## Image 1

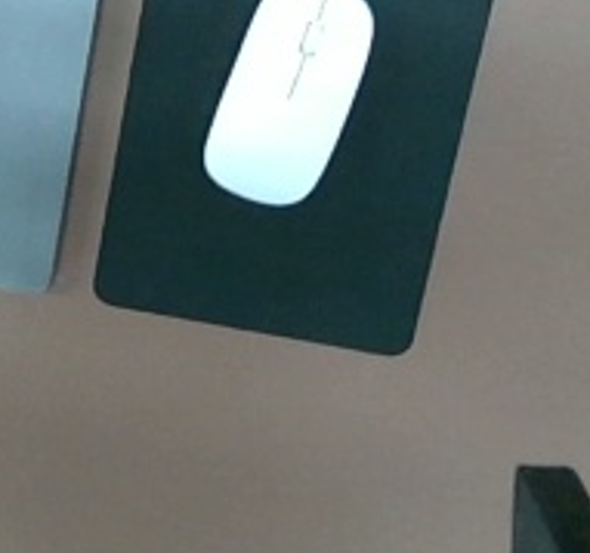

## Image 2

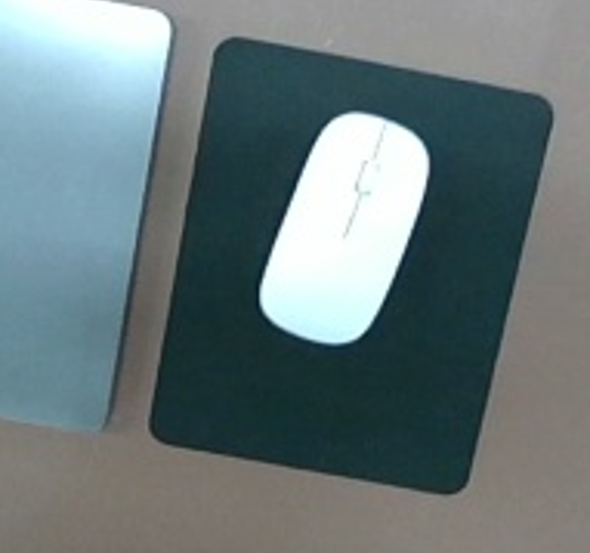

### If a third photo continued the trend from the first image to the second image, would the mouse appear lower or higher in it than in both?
lower

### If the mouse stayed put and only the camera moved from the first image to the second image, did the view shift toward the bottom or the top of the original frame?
the top

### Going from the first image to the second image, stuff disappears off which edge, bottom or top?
bottom

